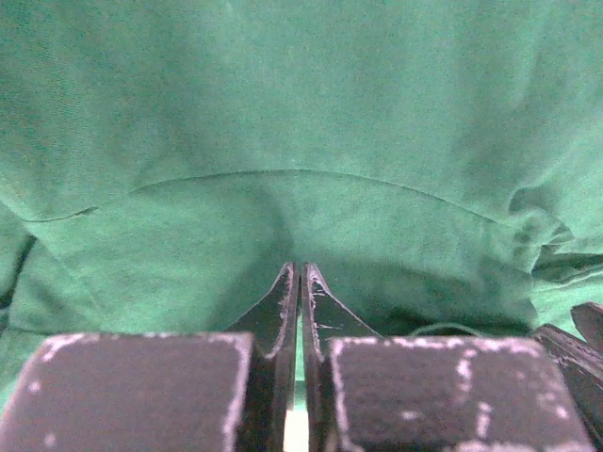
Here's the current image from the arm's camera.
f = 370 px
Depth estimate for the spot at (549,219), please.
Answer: I'd estimate 0.178 metres.
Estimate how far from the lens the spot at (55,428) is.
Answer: 0.029 metres.
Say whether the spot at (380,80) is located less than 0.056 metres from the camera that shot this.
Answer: no
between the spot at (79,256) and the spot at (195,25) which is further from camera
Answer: The more distant is the spot at (79,256).
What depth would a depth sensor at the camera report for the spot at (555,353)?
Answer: 0.137 metres from the camera.
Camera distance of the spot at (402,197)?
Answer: About 0.163 metres.
